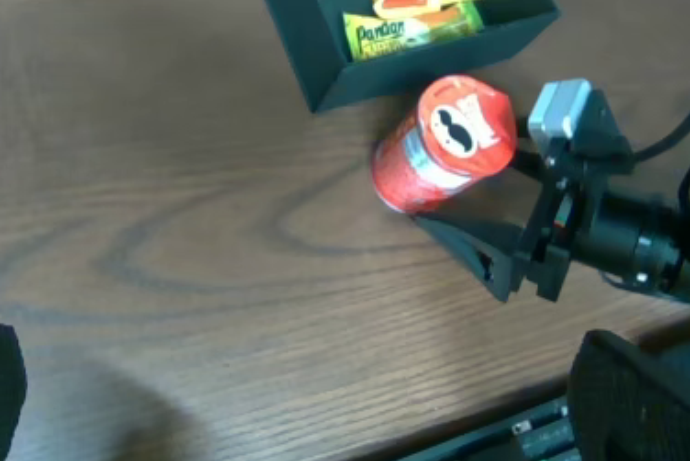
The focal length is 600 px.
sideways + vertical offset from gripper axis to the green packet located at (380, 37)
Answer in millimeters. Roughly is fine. You'd move 71 mm to the right and 62 mm down.
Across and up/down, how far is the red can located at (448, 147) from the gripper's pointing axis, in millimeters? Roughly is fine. In the tool frame, pointing the fingers straight at the red can located at (448, 147) calls for a shift of 99 mm to the right and 96 mm down.
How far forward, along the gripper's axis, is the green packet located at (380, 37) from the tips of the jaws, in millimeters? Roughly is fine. Something like 406 mm.
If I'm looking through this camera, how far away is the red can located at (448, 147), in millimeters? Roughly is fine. Estimated at 380 mm.
